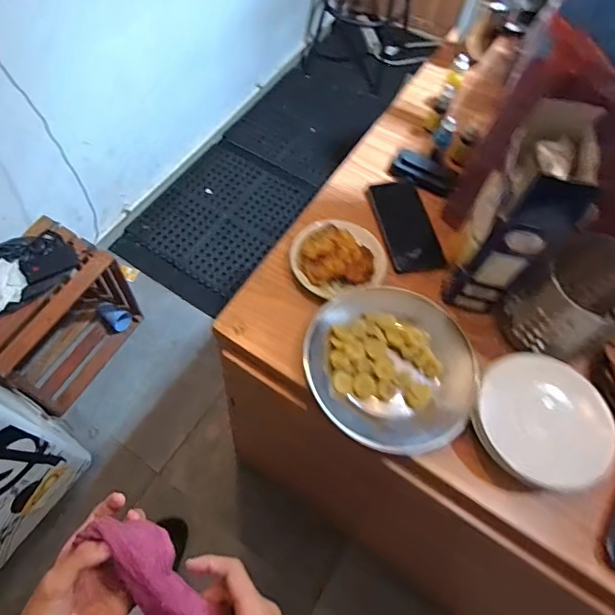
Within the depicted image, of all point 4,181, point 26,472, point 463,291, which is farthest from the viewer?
point 4,181

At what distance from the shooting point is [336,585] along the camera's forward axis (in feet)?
4.527

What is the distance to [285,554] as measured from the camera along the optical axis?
1.389 m

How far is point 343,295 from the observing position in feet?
2.179

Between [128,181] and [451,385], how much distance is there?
160.4cm

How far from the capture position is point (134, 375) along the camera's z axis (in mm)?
1617

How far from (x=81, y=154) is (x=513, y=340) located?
4.807 feet

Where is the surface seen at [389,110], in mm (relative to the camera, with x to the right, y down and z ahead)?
(142, -357, 867)

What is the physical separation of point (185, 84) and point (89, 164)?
55.0cm

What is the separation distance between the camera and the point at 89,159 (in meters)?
1.557

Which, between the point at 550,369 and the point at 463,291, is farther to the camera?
the point at 463,291

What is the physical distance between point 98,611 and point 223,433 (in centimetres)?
114.5

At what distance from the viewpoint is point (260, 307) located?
0.655m

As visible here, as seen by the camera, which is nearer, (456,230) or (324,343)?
(324,343)

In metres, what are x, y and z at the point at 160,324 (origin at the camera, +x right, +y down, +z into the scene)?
(-0.572, 0.067, 1.721)

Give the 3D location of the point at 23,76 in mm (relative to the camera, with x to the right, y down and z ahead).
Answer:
(-779, -632, 1175)

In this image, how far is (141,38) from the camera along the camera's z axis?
5.057ft

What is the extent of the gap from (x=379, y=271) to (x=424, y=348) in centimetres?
12.5

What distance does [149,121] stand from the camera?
1.763m

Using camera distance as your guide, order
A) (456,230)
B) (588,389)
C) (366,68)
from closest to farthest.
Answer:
(588,389), (456,230), (366,68)

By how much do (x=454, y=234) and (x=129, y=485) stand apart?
124.9 cm

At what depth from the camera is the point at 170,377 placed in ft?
5.295

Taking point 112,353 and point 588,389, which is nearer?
point 588,389
